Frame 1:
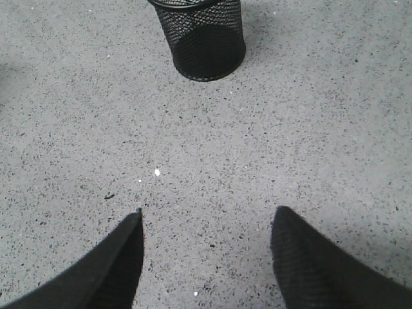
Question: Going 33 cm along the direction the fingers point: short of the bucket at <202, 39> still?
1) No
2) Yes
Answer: 1

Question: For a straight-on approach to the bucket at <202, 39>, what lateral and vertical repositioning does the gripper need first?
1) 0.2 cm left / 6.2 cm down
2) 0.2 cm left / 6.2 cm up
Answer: 2

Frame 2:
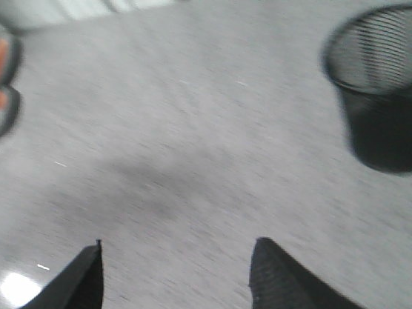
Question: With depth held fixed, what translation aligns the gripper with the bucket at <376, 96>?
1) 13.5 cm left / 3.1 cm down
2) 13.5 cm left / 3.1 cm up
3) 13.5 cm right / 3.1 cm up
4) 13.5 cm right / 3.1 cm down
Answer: 3

